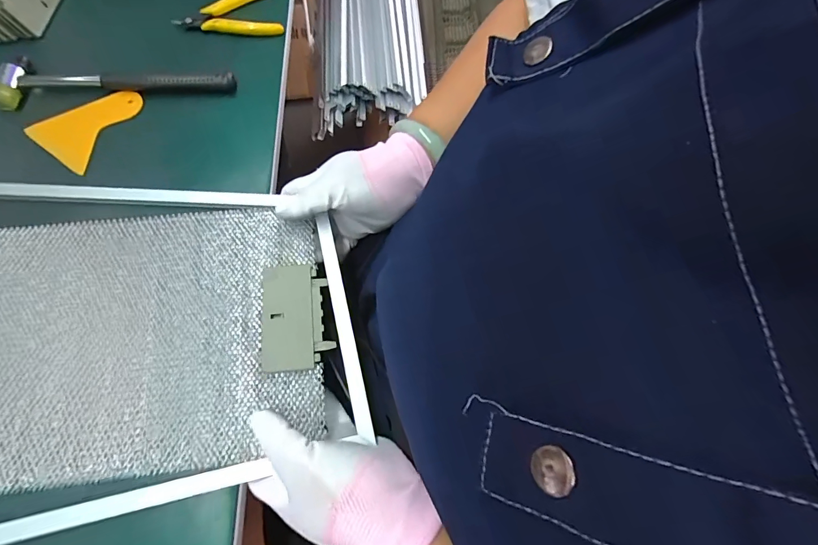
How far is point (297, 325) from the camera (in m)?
0.327
